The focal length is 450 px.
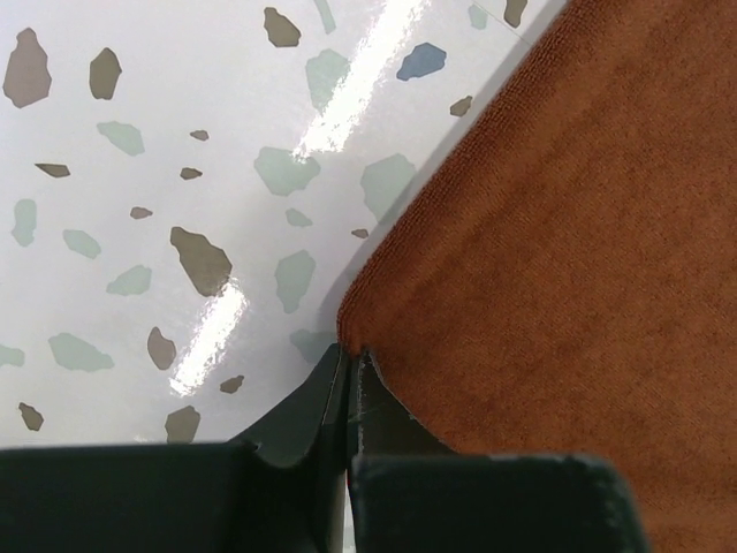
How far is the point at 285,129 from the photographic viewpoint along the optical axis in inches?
5.34

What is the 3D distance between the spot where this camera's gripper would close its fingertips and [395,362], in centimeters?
1.5

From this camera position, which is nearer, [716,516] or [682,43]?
[682,43]

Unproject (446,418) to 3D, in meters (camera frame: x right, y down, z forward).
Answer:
(0.024, 0.048, 0.155)

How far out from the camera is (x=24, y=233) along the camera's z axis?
13.4 centimetres

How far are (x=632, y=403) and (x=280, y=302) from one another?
0.427ft

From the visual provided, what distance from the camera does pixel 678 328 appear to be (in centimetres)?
15.6

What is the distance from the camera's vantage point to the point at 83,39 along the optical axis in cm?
12.5

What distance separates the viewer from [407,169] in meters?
0.142

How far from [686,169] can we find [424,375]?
10.9 cm

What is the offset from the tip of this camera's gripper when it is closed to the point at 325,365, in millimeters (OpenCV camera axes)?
(-6, -1, -26)

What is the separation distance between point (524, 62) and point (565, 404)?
0.376 feet

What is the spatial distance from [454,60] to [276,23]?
5.4cm

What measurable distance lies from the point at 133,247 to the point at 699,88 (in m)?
0.184

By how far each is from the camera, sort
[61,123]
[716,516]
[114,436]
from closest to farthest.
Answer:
[61,123] → [114,436] → [716,516]

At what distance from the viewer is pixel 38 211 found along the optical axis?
133 mm

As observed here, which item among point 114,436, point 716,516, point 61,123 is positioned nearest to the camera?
point 61,123

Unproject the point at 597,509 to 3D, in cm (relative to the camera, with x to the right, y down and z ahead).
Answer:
(1.5, 1.6, 3.1)

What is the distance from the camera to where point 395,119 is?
5.45 inches

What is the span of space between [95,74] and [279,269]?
7.6cm

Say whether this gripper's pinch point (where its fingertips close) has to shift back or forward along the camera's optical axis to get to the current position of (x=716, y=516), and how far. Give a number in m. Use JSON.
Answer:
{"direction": "forward", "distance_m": 0.024}

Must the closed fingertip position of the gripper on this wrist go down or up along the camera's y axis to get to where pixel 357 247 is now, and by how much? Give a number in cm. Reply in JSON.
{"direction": "up", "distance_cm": 3.5}

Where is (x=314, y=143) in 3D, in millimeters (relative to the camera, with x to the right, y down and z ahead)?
(-19, -42, 137)

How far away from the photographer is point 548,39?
0.134m

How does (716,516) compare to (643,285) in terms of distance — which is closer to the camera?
(643,285)

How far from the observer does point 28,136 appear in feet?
0.421

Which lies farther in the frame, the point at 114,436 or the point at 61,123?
the point at 114,436
